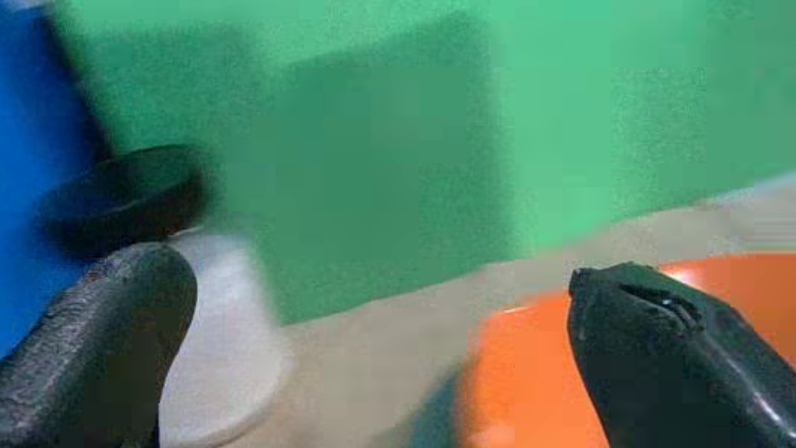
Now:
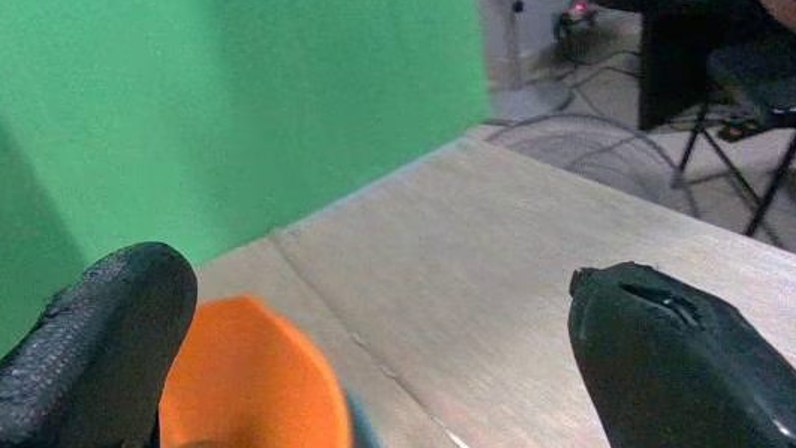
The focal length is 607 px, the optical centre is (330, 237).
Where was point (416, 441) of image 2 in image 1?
out of view
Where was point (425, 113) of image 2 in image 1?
out of view
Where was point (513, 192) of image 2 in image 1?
out of view
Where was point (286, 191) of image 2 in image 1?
[711, 159]
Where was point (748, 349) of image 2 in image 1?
on the gripper
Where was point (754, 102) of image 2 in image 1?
out of view
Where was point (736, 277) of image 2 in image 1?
out of view
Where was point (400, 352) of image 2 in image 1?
out of view
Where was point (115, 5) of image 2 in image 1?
out of view
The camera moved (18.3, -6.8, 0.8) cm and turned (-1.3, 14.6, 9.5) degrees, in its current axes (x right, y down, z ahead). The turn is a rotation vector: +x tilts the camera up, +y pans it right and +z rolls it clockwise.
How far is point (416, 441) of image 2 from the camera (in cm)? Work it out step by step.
Match in image 1: out of view, so can't triangulate
Depth by eye: about 29.9 cm
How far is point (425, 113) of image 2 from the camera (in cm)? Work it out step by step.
Match in image 1: out of view, so can't triangulate
Depth by eye: about 52.7 cm
